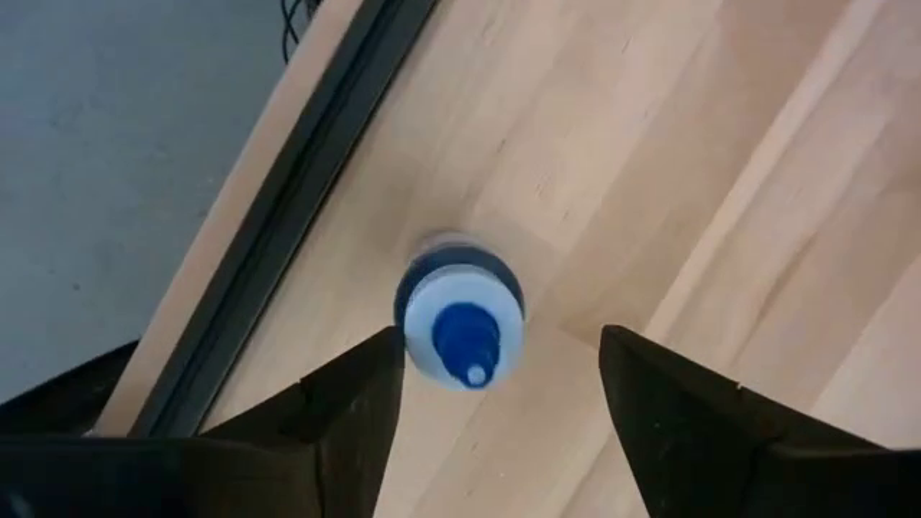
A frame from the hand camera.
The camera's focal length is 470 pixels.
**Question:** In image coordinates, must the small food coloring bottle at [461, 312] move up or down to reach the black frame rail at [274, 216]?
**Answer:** up

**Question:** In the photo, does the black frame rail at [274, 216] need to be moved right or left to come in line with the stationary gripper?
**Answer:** right

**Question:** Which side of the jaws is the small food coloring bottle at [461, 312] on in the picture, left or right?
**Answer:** left

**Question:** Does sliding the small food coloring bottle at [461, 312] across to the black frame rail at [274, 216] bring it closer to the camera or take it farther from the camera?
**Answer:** farther

